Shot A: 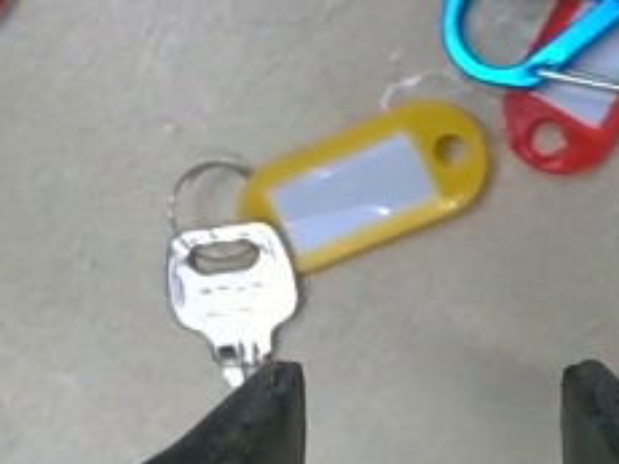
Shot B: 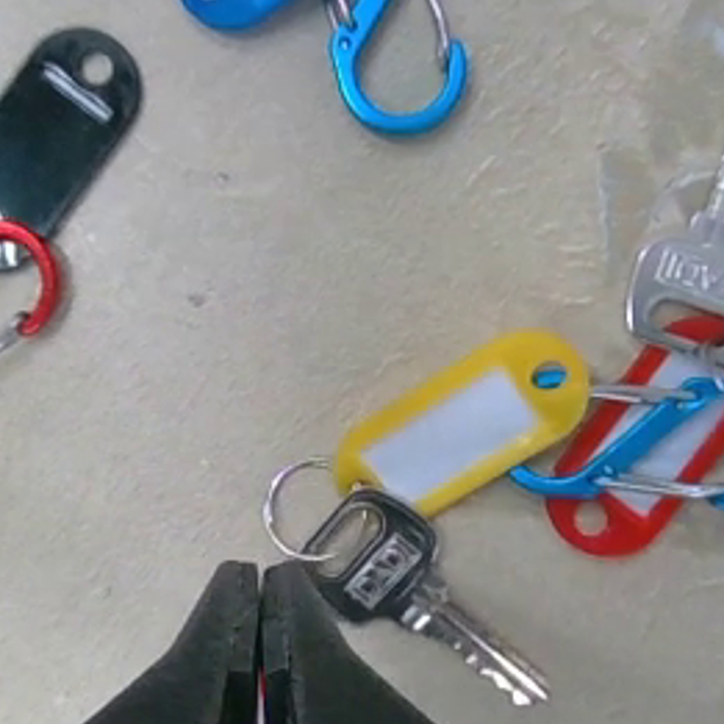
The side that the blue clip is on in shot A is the right.
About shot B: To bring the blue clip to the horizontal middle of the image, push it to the left.
